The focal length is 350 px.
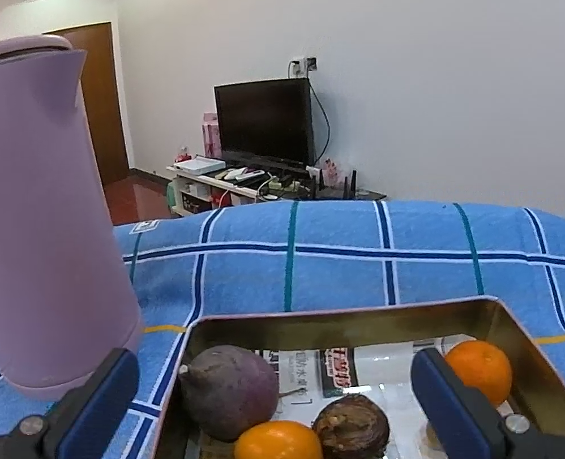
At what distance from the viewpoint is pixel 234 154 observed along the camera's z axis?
2.096 m

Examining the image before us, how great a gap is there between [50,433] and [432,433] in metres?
0.177

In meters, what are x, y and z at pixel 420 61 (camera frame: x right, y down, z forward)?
(0.558, -0.687, 1.205)

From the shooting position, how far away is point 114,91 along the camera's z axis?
3606 mm

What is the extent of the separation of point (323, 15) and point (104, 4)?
11.071 feet

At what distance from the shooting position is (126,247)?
32.2 centimetres

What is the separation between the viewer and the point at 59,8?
280.4 cm

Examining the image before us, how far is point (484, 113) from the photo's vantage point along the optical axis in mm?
1089

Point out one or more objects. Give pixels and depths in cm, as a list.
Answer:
- purple round fruit (227, 394): 14.4 cm
- metal tray (340, 321): 19.8 cm
- tall purple kettle (23, 219): 15.1 cm

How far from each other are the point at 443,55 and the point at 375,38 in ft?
1.069

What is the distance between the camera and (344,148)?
164.0 centimetres

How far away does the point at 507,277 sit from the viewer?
244mm

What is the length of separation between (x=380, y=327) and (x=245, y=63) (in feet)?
6.898

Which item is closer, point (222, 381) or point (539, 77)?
point (222, 381)

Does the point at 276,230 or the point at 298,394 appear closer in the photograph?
the point at 298,394

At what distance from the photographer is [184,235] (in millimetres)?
305

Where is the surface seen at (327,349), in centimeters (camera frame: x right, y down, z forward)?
(2.9, 7.6, 20.9)

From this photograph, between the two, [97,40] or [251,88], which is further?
[97,40]
